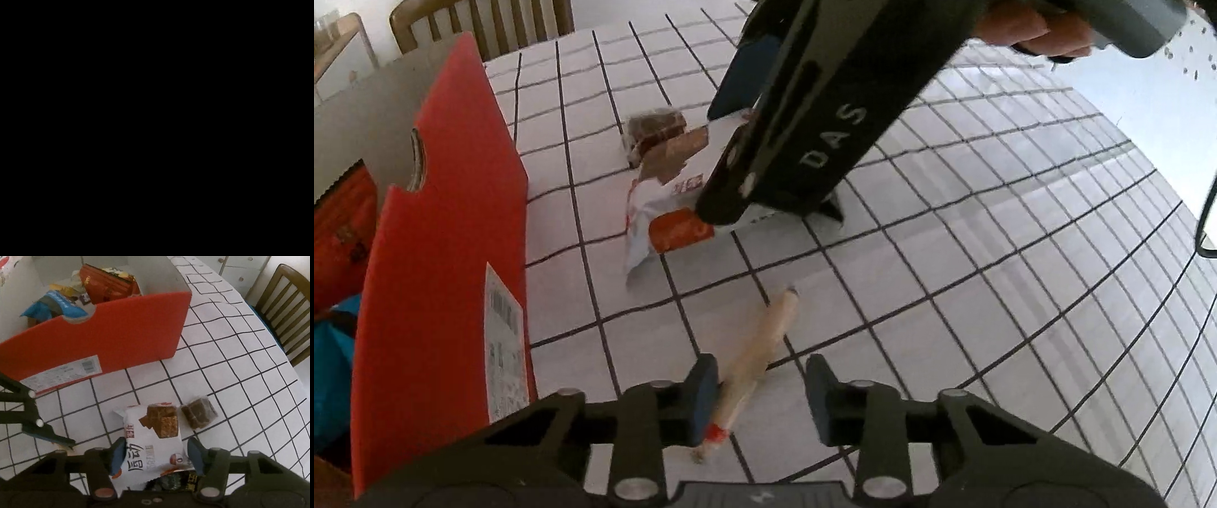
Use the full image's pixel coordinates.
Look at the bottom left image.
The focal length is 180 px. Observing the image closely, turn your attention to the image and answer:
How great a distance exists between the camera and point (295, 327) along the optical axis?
0.631 m

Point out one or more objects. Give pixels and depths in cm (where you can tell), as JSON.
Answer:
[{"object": "white snack packet", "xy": [154, 449], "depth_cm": 12.9}, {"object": "wooden chair", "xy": [299, 315], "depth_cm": 59.7}, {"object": "blue bag", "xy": [58, 305], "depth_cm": 16.4}, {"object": "dark packet", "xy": [175, 480]}, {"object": "small clear-wrapped brown block", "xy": [198, 416]}, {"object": "orange-red bag", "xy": [106, 284], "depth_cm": 19.9}]

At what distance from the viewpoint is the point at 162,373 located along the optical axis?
0.225m

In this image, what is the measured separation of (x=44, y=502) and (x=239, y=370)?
0.853 ft

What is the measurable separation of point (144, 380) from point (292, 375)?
0.256 meters

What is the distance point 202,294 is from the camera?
0.307 metres

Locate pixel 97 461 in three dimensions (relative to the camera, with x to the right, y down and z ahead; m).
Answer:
(-0.028, 0.038, 0.078)

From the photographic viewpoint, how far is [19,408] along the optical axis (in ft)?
0.619

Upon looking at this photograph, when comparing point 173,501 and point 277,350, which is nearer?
point 173,501

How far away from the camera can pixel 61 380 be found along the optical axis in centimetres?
19.4

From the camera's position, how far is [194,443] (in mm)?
113

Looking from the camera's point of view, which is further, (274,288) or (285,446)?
(274,288)

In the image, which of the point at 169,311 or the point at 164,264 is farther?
the point at 164,264

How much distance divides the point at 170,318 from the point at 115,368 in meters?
0.092

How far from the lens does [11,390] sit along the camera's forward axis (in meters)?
0.121

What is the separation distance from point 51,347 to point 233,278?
878 millimetres

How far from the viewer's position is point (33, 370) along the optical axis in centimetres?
15.6

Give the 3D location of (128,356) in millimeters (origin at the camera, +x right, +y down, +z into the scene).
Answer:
(-30, -29, 203)
